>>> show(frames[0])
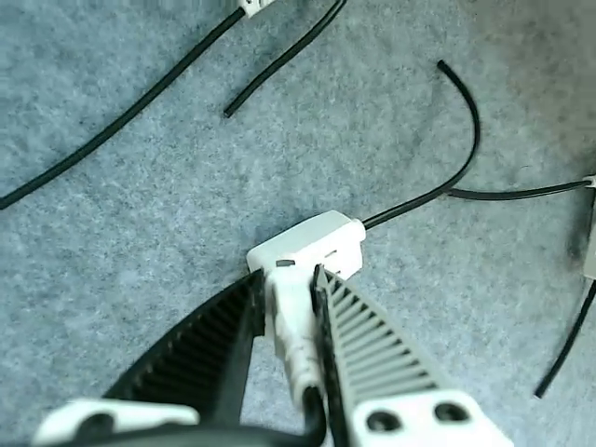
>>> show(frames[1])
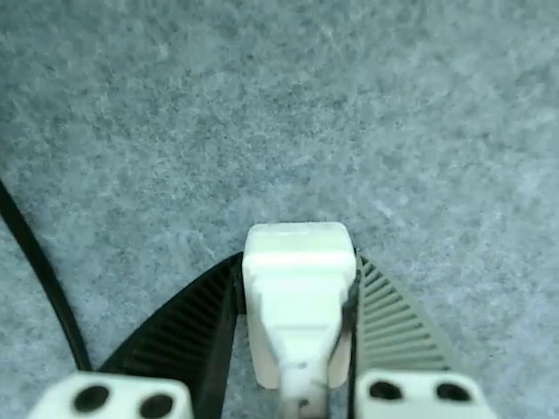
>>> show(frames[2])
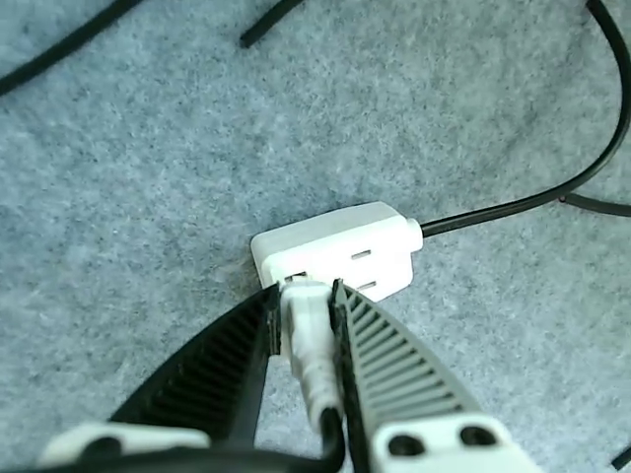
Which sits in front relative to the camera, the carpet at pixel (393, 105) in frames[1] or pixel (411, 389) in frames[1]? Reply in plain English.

Of the carpet at pixel (393, 105) in frames[1] and pixel (411, 389) in frames[1], the camera is closer to pixel (411, 389) in frames[1].

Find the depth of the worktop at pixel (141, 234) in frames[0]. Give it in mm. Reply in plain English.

The distance from the camera to the worktop at pixel (141, 234) in frames[0] is 166 mm.

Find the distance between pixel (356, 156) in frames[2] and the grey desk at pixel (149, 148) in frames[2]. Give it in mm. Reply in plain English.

Between pixel (356, 156) in frames[2] and the grey desk at pixel (149, 148) in frames[2], the distance is 65 mm.

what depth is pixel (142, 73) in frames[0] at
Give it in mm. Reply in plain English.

Pixel (142, 73) in frames[0] lies at roughly 159 mm from the camera.

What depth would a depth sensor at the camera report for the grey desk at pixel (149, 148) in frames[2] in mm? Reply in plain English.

From where the picture was taken, the grey desk at pixel (149, 148) in frames[2] is about 129 mm away.

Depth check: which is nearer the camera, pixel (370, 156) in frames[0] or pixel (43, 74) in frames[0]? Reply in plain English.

Checking pixel (370, 156) in frames[0] against pixel (43, 74) in frames[0], the one with less depth is pixel (43, 74) in frames[0].

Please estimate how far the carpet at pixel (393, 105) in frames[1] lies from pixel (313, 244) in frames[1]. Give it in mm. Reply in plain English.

The vector from the carpet at pixel (393, 105) in frames[1] to pixel (313, 244) in frames[1] has a length of 49 mm.

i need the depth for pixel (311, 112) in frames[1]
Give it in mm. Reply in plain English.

The camera is separated from pixel (311, 112) in frames[1] by 122 mm.

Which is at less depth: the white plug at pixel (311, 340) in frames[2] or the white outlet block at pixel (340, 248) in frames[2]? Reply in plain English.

Looking at the white plug at pixel (311, 340) in frames[2] and the white outlet block at pixel (340, 248) in frames[2], what sits nearer the lens is the white plug.

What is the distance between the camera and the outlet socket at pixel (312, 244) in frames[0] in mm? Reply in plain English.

Seen from the camera, the outlet socket at pixel (312, 244) in frames[0] lies at a depth of 180 mm.

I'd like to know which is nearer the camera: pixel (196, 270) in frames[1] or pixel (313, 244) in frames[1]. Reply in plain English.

Of pixel (196, 270) in frames[1] and pixel (313, 244) in frames[1], the shallower in depth is pixel (313, 244) in frames[1].

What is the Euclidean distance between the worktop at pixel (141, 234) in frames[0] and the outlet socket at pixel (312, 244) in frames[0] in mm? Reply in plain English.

The distance of the worktop at pixel (141, 234) in frames[0] from the outlet socket at pixel (312, 244) in frames[0] is about 70 mm.

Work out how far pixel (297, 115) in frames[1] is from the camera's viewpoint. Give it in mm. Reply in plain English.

The distance from the camera to pixel (297, 115) in frames[1] is 122 mm.

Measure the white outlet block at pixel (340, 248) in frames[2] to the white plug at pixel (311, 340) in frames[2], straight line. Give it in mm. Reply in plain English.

Straight-line distance, the white outlet block at pixel (340, 248) in frames[2] to the white plug at pixel (311, 340) in frames[2]: 35 mm.

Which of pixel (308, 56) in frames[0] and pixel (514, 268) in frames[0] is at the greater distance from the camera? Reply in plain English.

Of pixel (308, 56) in frames[0] and pixel (514, 268) in frames[0], the camera is farther from pixel (514, 268) in frames[0].

